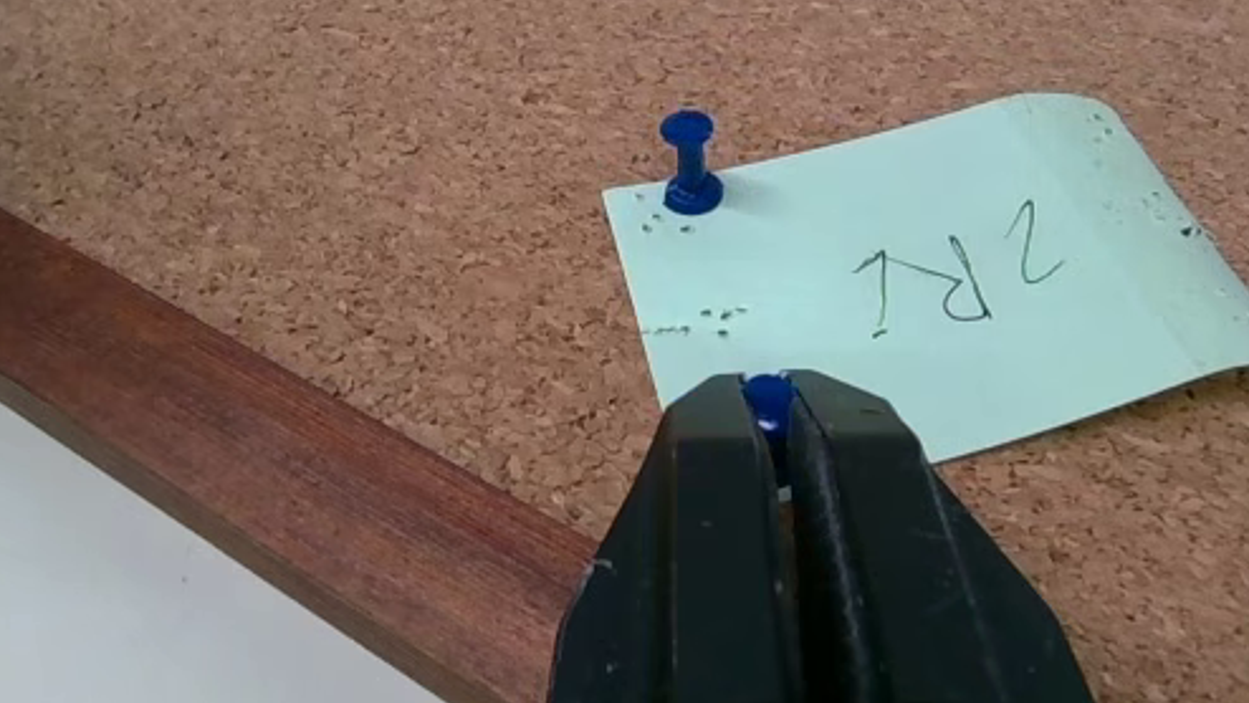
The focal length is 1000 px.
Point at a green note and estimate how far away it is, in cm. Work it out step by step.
Position in the image: (994, 266)
Edge pixels: (648, 354), (1200, 226)
Apparent size = sqrt((1200 - 648)^2 + (354 - 226)^2) = 567 px
True size ≈ 7.3 cm
Depth = focal length * true size / apparent size = 1000 * 7.3 / 567 = 12.9 cm
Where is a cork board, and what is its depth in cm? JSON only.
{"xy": [304, 11], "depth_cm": 16.1}
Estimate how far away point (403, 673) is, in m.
0.107
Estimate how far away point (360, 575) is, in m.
0.098
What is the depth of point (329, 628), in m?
0.110
